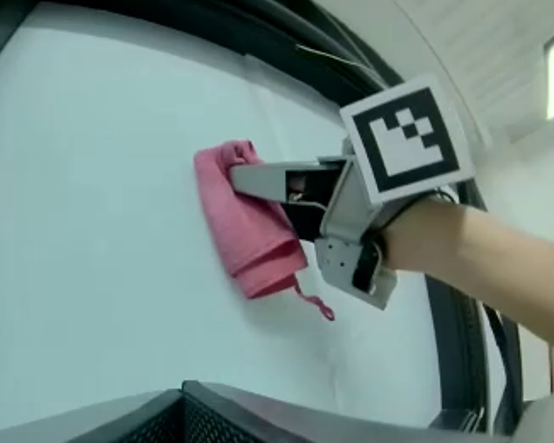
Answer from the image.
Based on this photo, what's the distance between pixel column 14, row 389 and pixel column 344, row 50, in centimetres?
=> 75.7
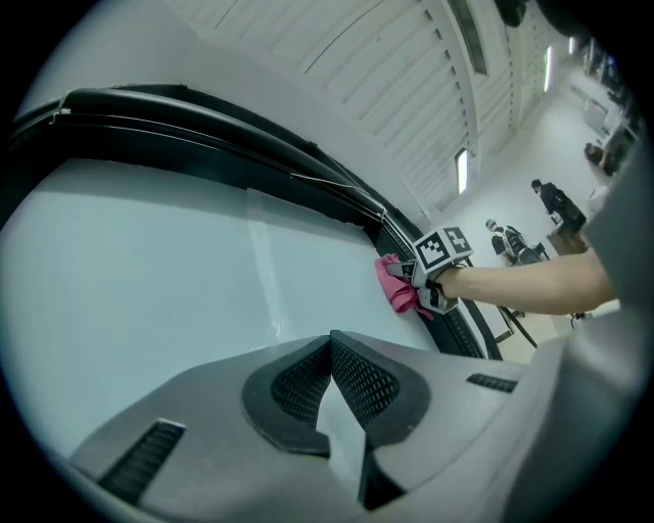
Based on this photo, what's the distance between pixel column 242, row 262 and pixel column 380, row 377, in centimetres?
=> 17.4
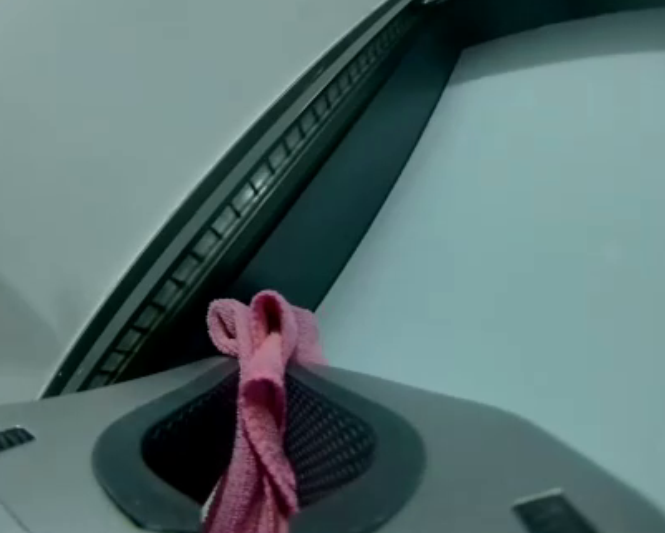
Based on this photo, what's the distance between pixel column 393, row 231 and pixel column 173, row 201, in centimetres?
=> 15.6
